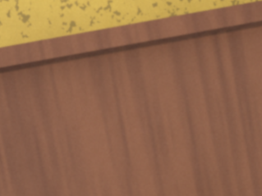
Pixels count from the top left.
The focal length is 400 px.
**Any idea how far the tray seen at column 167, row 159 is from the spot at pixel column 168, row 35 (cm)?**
About 4.7 centimetres.

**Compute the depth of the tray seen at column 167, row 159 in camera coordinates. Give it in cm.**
About 15.2 centimetres.

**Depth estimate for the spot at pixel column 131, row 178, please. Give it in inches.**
About 6.0 inches.

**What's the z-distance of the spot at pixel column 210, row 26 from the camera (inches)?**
About 5.7 inches.

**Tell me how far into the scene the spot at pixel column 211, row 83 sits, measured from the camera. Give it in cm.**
About 15.1 centimetres.

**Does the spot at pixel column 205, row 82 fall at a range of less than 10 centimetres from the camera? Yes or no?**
No.

